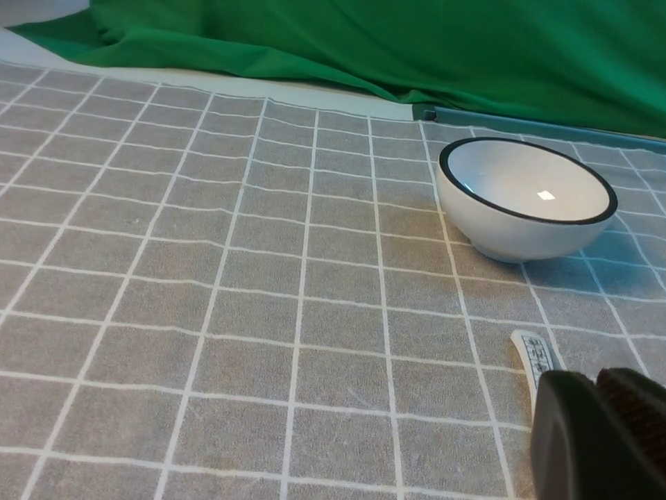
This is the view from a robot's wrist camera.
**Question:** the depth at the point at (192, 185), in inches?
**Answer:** 17.2

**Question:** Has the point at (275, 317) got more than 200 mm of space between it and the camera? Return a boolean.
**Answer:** True

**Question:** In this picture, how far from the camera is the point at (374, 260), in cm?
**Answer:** 39.5

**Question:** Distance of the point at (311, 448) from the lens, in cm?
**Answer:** 27.2

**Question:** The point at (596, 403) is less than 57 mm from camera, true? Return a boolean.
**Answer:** False

